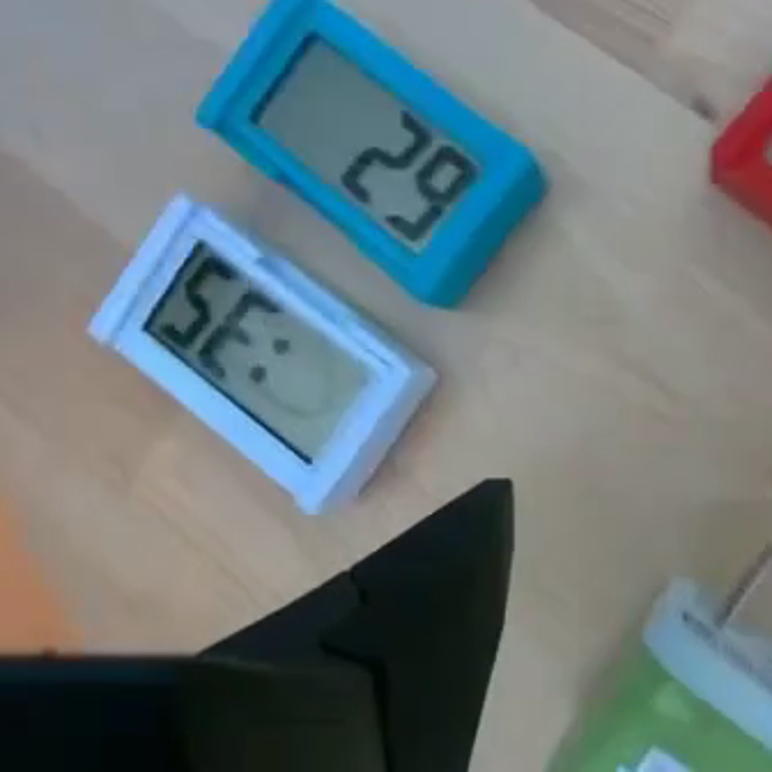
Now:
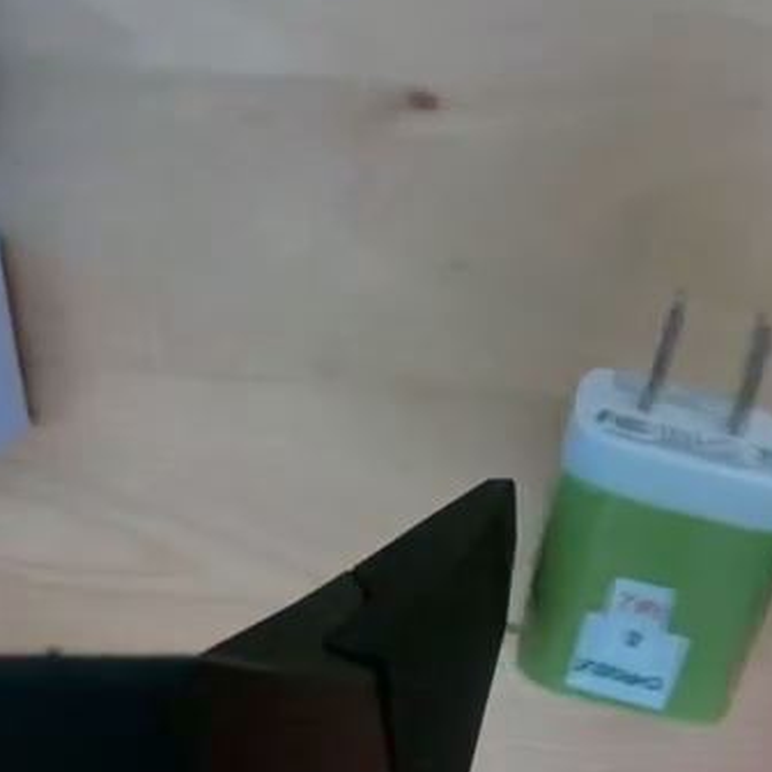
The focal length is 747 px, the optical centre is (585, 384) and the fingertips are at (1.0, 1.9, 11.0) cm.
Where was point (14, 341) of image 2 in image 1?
[391, 447]
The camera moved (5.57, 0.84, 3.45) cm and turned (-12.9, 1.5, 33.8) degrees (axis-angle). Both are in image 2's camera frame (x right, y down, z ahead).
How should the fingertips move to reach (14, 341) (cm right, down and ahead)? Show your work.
Match in image 1: (391, 447)
Lens distortion: small
Corrected for the turn = (391, 447) rotated by (12.9, -1.5, -33.8) degrees = (393, 391)
Disparity in x = 393 - 14 = 379 px
Pixels from centre = 393 - 585 = -192 px
Depth = (focal length * move right - pixels from centre * move ahead) / disparity = (747 * 5.57 - (-192) * 3.45) / 379 = (4160.79 - (-662.4)) / 379 = 4823.19 / 379 = 12.7 cm
Right of the camera: about -9.9 cm
Down from the camera: about -0.7 cm
From the fingertips = (right, down, depth) - fingertips = (-9.9, -0.7, 12.7) - (1.0, 1.9, 11.0) = (-10.9, -2.6, 1.7) cm
Is that point where the fingertips would close? no
